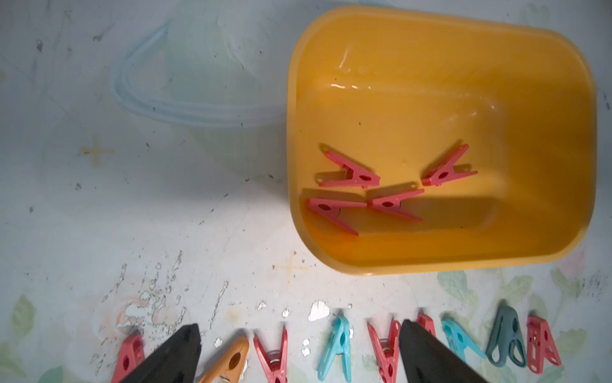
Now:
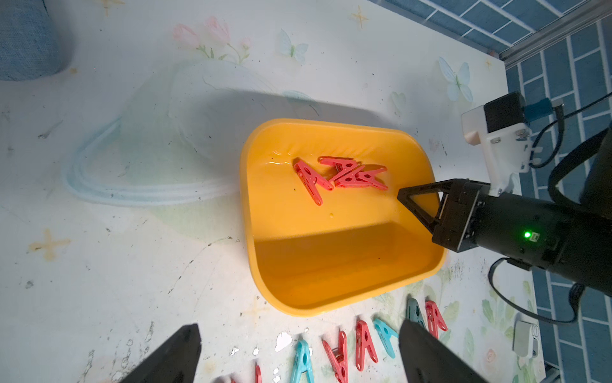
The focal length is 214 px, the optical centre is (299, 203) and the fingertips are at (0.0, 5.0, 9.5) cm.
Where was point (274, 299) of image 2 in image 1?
[317, 249]
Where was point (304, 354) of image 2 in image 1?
[343, 334]
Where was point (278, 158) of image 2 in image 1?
[343, 79]
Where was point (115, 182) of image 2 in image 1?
[158, 95]
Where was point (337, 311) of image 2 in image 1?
[393, 295]
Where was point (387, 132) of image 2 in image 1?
[524, 34]
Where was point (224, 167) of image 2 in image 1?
[275, 91]
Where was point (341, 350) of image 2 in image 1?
[391, 344]
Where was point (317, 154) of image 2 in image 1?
[399, 76]
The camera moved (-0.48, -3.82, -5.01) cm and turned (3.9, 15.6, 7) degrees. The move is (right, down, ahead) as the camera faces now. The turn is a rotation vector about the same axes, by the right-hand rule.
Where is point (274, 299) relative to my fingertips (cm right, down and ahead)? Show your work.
Same point in image 1: (317, 249)
Lens distortion: small, but non-square pixels can throw off triangulation
Depth by eye ≈ 17.3 cm
Right of the camera ≈ -2.0 cm
Down from the camera ≈ 7.2 cm
Offset = (right, down, depth) − fingertips = (-2.0, 7.2, 17.3) − (0.0, 5.0, 9.5) = (-2.0, 2.2, 7.8) cm
Between the fingers? no
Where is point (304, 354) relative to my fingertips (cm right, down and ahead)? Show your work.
Same point in image 1: (343, 334)
Lens distortion: small
With the camera's turn undone = (343, 334) rotated by (-3.9, -15.6, -7) degrees = (302, 348)
Shift in y = 348 − 354 = -6 px, too small to triangulate
Depth by eye ≈ 24.7 cm
Right of the camera ≈ 0.7 cm
Down from the camera ≈ 16.2 cm
Offset = (right, down, depth) − fingertips = (0.7, 16.2, 24.7) − (0.0, 5.0, 9.5) = (0.7, 11.2, 15.2) cm
Between the fingers? no
